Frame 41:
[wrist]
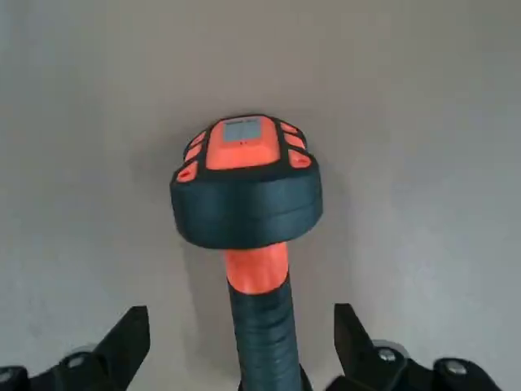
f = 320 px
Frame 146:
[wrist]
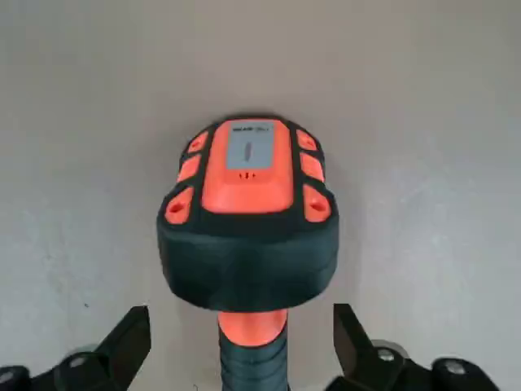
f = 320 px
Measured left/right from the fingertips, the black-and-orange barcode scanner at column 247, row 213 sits 0.4 centimeters right.
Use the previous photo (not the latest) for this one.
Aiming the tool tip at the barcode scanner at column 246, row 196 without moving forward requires 0.3 centimeters right and 5.8 centimeters up.
